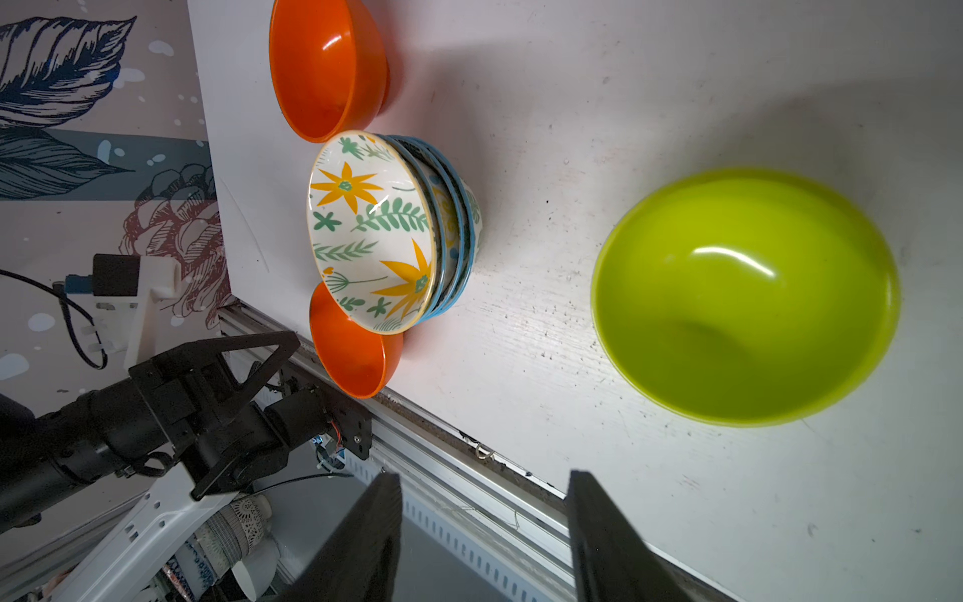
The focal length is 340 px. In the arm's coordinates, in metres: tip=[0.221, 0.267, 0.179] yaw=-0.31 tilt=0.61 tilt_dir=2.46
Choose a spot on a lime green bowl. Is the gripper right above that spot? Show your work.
Lime green bowl: at (747, 285)
Going straight down, the gripper lands at: (618, 321)
Gap right in the image: about 0.065 m
Gap up in the image: about 0.034 m
Image right, in the arm's axes = (cos(yaw), sin(yaw)) = (cos(-0.31), sin(-0.31)) = (0.952, -0.305)
Image up, in the arm's axes = (-sin(yaw), cos(yaw)) = (0.305, 0.952)
Move = gap right * image right + gap up * image up = 0.065 * (0.952, -0.305) + 0.034 * (0.305, 0.952) = (0.072, 0.013) m
New position = tip + move = (0.221, 0.267) + (0.072, 0.013) = (0.293, 0.280) m
Length of the move = sqrt(0.072^2 + 0.013^2) = 0.073 m
Lined up (within 0.02 m)? 0.073 >= 0.02, so no
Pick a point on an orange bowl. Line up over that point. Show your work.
Orange bowl: at (326, 48)
Going straight down, the gripper lands at: (618, 321)
Gap right in the image: about -0.252 m
Gap up in the image: about 0.192 m
Image right, in the arm's axes = (cos(yaw), sin(yaw)) = (cos(-0.31), sin(-0.31)) = (0.952, -0.305)
Image up, in the arm's axes = (-sin(yaw), cos(yaw)) = (0.305, 0.952)
Move = gap right * image right + gap up * image up = -0.252 * (0.952, -0.305) + 0.192 * (0.305, 0.952) = (-0.181, 0.260) m
New position = tip + move = (0.221, 0.267) + (-0.181, 0.260) = (0.040, 0.527) m
Length of the move = sqrt((-0.181)^2 + 0.260^2) = 0.317 m
Lined up already (within 0.02 m)? 0.317 >= 0.02, so no
